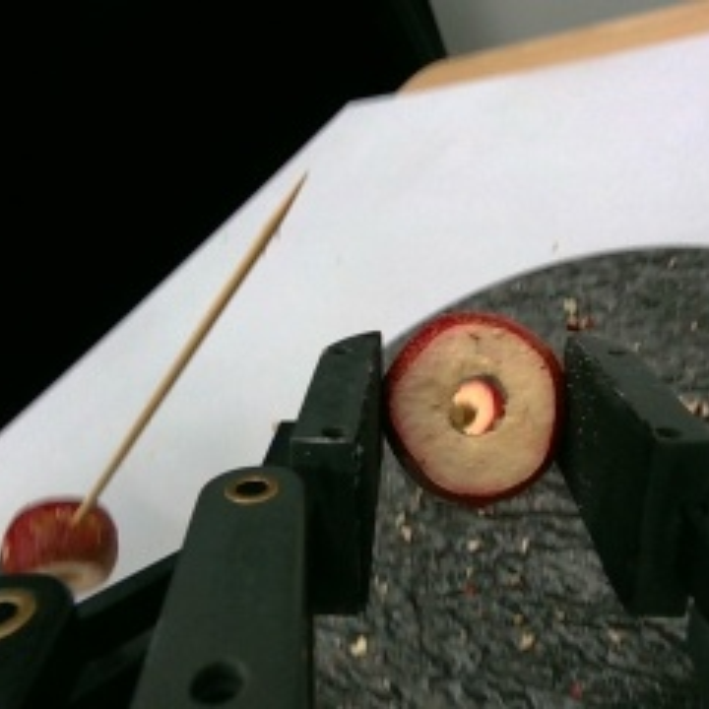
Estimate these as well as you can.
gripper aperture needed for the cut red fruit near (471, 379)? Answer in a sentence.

The real-world width of the cut red fruit near (471, 379) is close to 26 millimetres.

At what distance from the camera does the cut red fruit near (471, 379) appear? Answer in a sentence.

The cut red fruit near (471, 379) has a depth from the camera of 98 millimetres.

